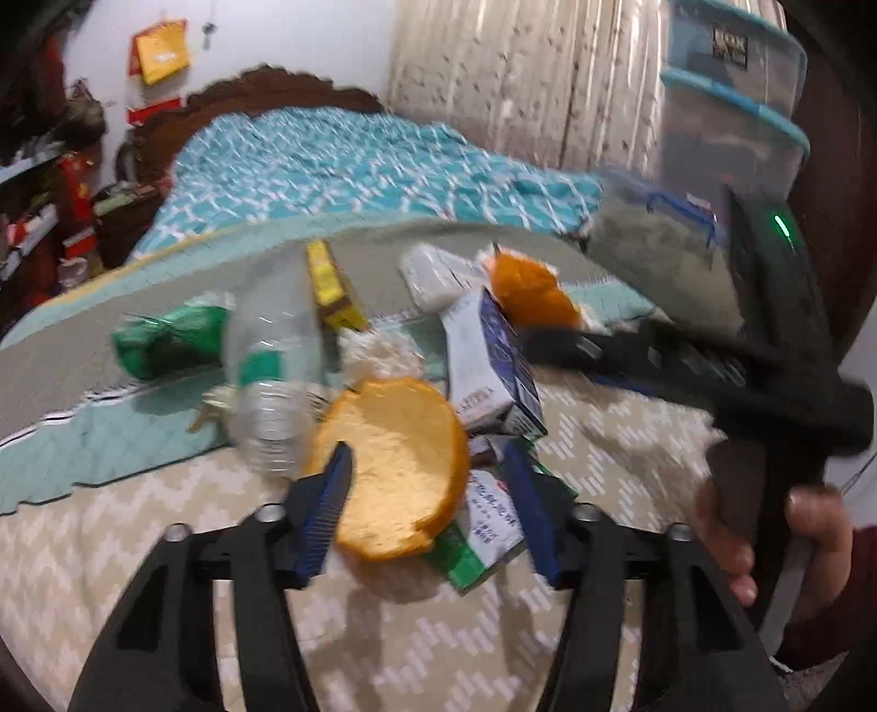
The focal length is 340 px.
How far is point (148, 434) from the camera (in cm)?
17.8
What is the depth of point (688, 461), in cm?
22.6
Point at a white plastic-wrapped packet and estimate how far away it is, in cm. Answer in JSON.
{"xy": [437, 275], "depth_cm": 27.6}
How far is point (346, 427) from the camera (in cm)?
16.4
